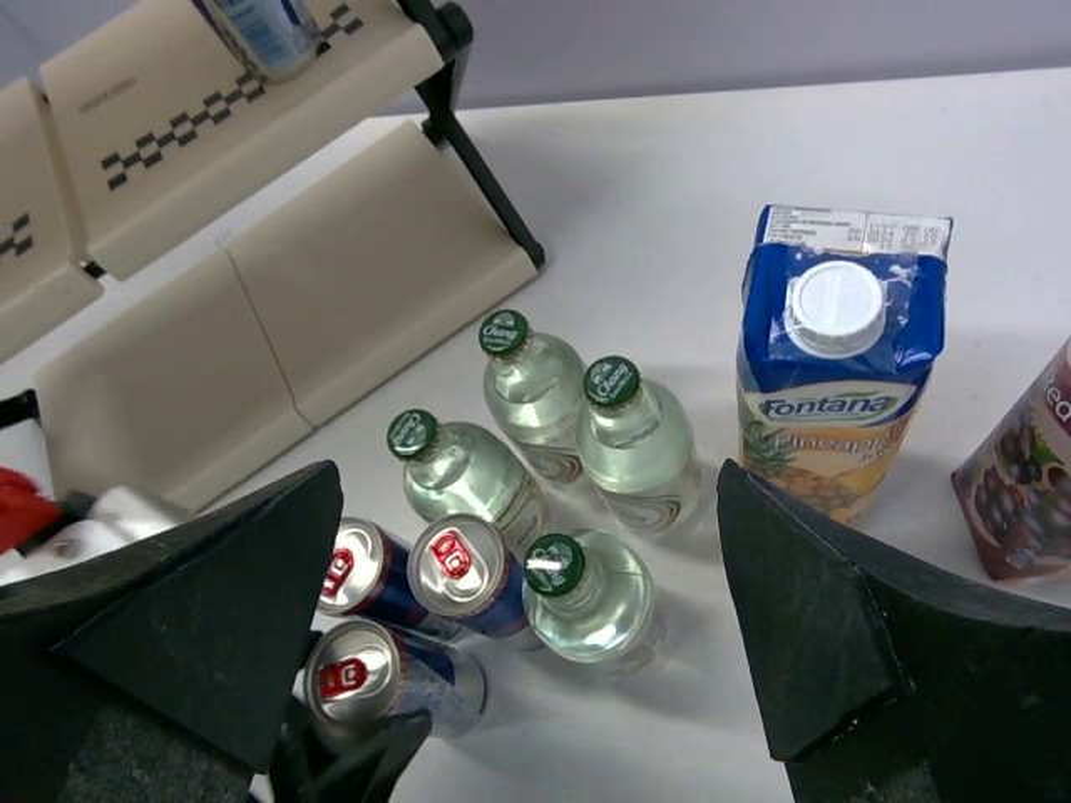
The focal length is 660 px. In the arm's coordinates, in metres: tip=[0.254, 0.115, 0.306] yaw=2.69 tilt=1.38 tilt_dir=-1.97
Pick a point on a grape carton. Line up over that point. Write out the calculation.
Grape carton: pixel (1021, 477)
Going straight down, the gripper lands at: (685, 651)
Gap right in the picture ≈ 0.175 m
Gap up in the picture ≈ 0.061 m
Picture right, in the arm's axes = (cos(yaw), sin(yaw)) = (cos(2.69), sin(2.69)) = (-0.900, 0.436)
Picture up, in the arm's axes = (-sin(yaw), cos(yaw)) = (-0.436, -0.900)
Move = gap right × picture right + gap up × picture up = 0.175 × (-0.900, 0.436) + 0.061 × (-0.436, -0.900) = (-0.184, 0.021) m
Target = tip + move = (0.254, 0.115) + (-0.184, 0.021) = (0.070, 0.136) m
Length of the move = √((-0.184)² + 0.021²) = 0.185 m
Lined up already (within 0.02 m)? 0.185 ≥ 0.02, so no
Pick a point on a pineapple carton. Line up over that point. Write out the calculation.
Pineapple carton: pixel (845, 360)
Going straight down, the gripper lands at: (685, 651)
Gap right in the picture ≈ 0.087 m
Gap up in the picture ≈ 0.064 m
Picture right, in the arm's axes = (cos(yaw), sin(yaw)) = (cos(2.69), sin(2.69)) = (-0.900, 0.436)
Picture up, in the arm's axes = (-sin(yaw), cos(yaw)) = (-0.436, -0.900)
Move = gap right × picture right + gap up × picture up = 0.087 × (-0.900, 0.436) + 0.064 × (-0.436, -0.900) = (-0.106, -0.020) m
Target = tip + move = (0.254, 0.115) + (-0.106, -0.020) = (0.148, 0.095) m
Length of the move = √((-0.106)² + (-0.020)²) = 0.108 m
Lined up already (within 0.02 m)? 0.108 ≥ 0.02, so no
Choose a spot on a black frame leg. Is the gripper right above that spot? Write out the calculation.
Black frame leg: pixel (494, 193)
Going straight down, the gripper lands at: (685, 651)
Gap right in the picture ≈ -0.116 m
Gap up in the picture ≈ 0.351 m
Picture right, in the arm's axes = (cos(yaw), sin(yaw)) = (cos(2.69), sin(2.69)) = (-0.900, 0.436)
Picture up, in the arm's axes = (-sin(yaw), cos(yaw)) = (-0.436, -0.900)
Move = gap right × picture right + gap up × picture up = -0.116 × (-0.900, 0.436) + 0.351 × (-0.436, -0.900) = (-0.049, -0.366) m
Target = tip + move = (0.254, 0.115) + (-0.049, -0.366) = (0.205, -0.251) m
Length of the move = √((-0.049)² + (-0.366)²) = 0.369 m
Lined up (within 0.02 m)? 0.369 ≥ 0.02, so no
